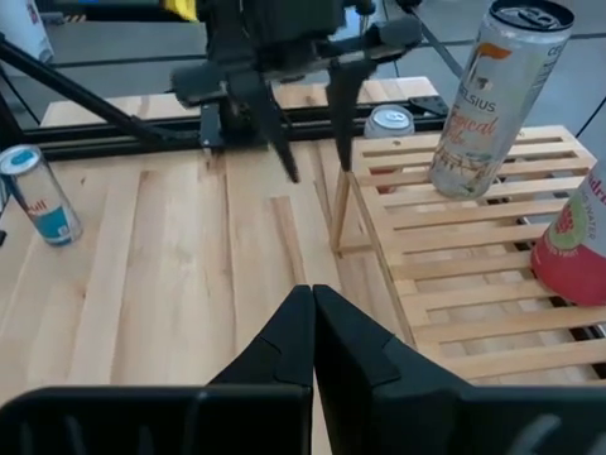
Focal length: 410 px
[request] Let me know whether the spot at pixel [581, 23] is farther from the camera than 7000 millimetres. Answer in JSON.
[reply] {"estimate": false}
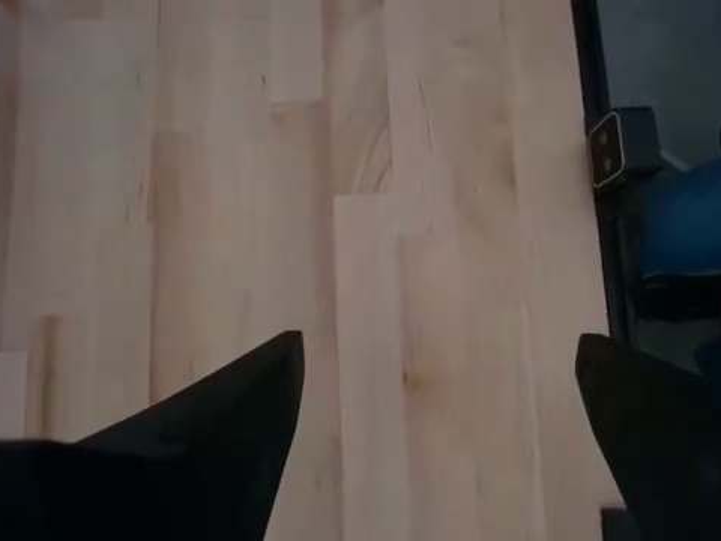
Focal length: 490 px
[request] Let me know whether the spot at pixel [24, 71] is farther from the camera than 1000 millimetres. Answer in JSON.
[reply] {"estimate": false}
